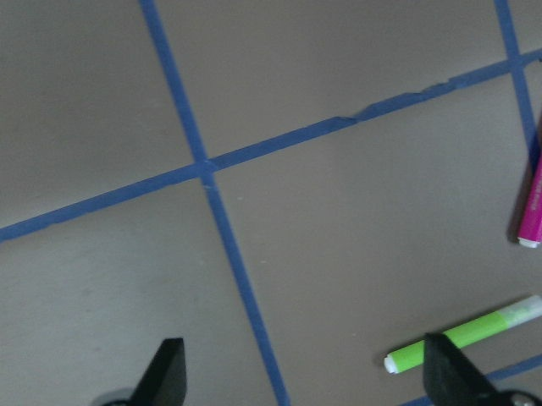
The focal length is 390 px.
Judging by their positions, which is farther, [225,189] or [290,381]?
[290,381]

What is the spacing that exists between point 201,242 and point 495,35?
10.44 inches

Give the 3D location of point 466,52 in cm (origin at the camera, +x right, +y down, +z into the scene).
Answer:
(13.9, -10.9, 28.5)

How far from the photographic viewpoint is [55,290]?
29.3 cm

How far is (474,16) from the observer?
282 millimetres

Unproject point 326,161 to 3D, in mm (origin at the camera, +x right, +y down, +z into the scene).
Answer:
(37, -29, 291)

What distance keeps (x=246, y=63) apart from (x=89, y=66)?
108 mm

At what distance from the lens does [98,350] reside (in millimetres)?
302

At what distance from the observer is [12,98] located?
0.270m

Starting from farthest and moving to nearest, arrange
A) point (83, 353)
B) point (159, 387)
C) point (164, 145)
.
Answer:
point (83, 353)
point (164, 145)
point (159, 387)

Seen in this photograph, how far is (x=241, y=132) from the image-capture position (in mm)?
284

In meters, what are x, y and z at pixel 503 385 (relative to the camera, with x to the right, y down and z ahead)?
(0.194, 0.158, 0.332)

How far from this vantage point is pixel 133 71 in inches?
10.73

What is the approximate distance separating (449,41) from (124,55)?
0.758ft

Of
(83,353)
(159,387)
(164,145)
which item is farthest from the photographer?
(83,353)

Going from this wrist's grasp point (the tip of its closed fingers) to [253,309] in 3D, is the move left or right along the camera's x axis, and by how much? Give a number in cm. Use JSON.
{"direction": "left", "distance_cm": 2.8}

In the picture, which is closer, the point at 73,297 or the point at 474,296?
the point at 73,297

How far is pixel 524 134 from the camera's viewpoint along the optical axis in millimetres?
297

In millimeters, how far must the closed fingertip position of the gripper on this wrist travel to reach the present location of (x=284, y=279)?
144

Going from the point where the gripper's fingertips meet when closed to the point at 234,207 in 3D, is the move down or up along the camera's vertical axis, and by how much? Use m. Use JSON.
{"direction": "up", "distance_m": 0.055}

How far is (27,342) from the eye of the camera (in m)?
0.298

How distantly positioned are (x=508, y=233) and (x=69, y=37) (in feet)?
1.168

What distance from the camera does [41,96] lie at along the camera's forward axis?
27.1cm

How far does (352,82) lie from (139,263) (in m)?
0.207

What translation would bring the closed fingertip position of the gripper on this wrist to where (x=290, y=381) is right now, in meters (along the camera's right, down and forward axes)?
(0.000, 0.087, 0.157)

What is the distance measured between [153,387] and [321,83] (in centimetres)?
23.0

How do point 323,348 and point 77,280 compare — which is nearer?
point 77,280
